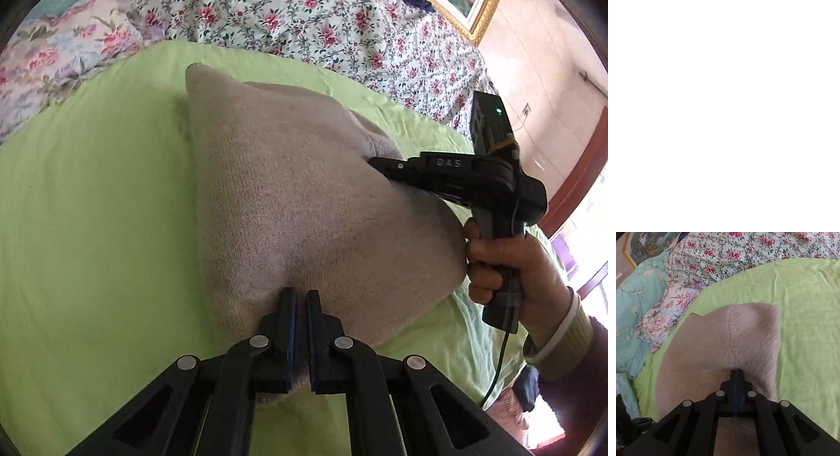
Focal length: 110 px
Of the spot at pixel (675, 303) and the spot at pixel (715, 347), the more distant from the viewpoint is the spot at pixel (675, 303).
Relative to the camera, the green sheet @ (823, 335) sits at a depth of 11.6 cm.
The image puts the spot at pixel (769, 373) at a depth of 8.7 cm.
From where the picture was taken, the spot at pixel (743, 266) is about 38.7 cm away.
The real-world distance between the spot at pixel (715, 347) and the green sheet @ (823, 335) is approximately 16.7 cm.
Of the spot at pixel (782, 387) and the spot at pixel (677, 297), the camera is farther from the spot at pixel (677, 297).
Judging by eye, the spot at pixel (815, 388) is 9.0 cm from the camera.
